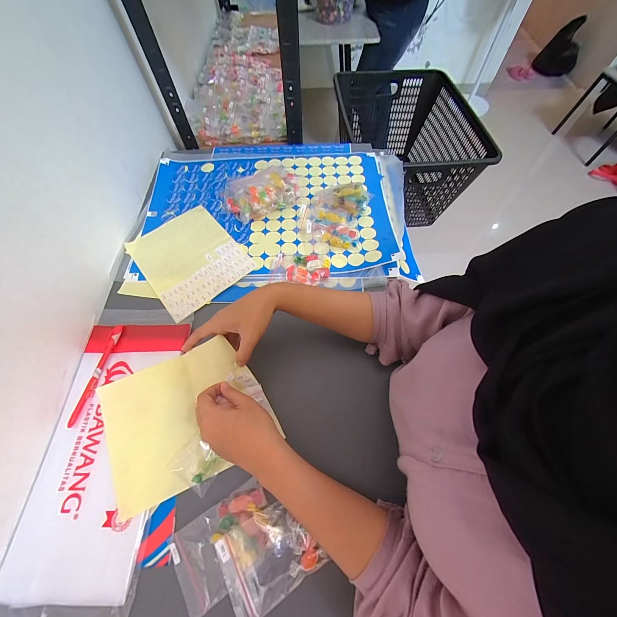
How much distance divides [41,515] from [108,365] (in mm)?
179

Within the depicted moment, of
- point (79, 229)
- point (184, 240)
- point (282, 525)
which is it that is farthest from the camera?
point (184, 240)

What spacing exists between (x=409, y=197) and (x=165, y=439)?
3.047ft

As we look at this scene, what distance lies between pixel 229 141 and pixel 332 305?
2.018 feet

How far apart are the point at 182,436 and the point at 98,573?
0.147 m

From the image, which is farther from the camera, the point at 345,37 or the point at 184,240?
the point at 345,37

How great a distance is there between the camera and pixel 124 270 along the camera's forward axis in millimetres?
487

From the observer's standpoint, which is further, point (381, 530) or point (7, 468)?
point (7, 468)

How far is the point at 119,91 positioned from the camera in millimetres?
506

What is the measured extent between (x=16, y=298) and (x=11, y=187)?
0.463ft

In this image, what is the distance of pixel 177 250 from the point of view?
1.628ft

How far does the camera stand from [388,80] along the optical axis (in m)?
0.997

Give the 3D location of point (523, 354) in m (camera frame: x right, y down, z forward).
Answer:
(0.136, 0.029, 0.167)

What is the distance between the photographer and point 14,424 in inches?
12.20

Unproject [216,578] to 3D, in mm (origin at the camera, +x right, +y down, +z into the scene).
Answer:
(-99, 291, 284)

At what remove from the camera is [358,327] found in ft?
1.142

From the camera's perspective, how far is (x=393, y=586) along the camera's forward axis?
0.225 meters

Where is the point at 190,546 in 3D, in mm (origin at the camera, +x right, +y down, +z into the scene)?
(-132, 266, 294)

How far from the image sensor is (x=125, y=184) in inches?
20.33

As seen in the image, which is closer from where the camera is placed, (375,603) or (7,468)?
(375,603)

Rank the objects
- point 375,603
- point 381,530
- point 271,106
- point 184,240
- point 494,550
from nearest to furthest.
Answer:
point 494,550 → point 375,603 → point 381,530 → point 184,240 → point 271,106

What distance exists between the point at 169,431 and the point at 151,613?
0.572 feet

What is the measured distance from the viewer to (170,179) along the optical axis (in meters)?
0.590
